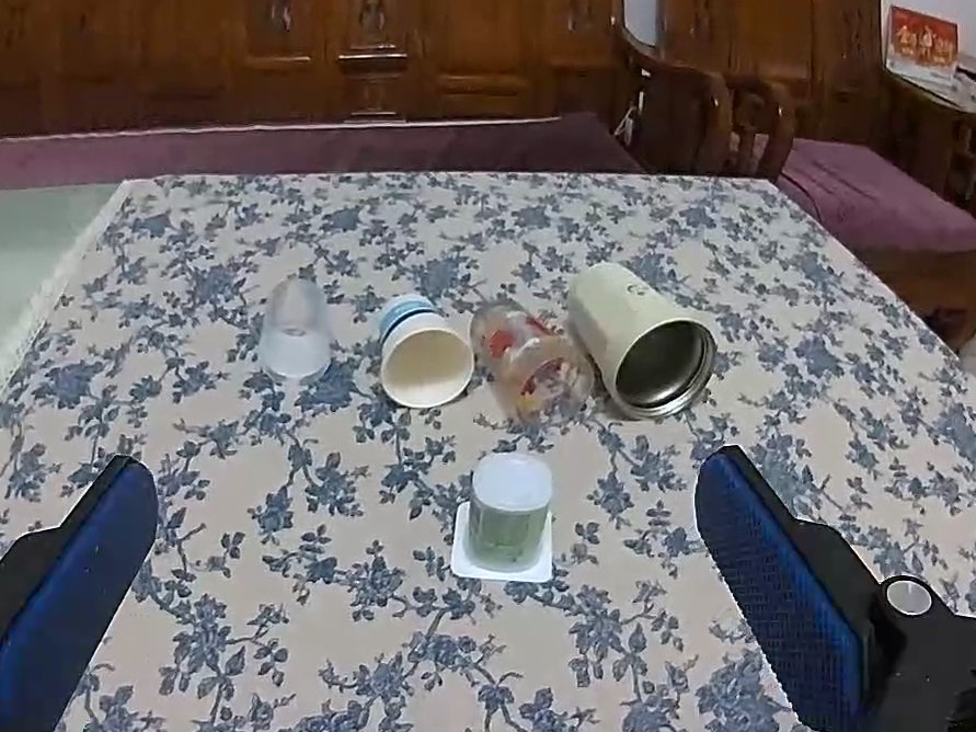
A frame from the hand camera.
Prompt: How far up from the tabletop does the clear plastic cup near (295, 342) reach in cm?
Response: 5.1

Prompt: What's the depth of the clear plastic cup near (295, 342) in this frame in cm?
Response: 53.7

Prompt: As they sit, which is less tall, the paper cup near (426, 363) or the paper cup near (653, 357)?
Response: paper cup near (426, 363)

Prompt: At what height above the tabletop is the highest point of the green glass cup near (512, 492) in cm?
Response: 6.1

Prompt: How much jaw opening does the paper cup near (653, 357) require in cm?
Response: 7.7

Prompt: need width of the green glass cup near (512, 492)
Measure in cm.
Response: 4.4

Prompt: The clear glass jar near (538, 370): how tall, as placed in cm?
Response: 6.2

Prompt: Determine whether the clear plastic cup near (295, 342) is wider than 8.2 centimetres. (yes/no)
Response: no

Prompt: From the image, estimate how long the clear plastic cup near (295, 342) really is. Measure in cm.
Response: 8.7

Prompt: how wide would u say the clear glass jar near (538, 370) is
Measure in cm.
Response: 6.4

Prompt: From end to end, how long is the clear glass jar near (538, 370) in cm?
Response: 10.6

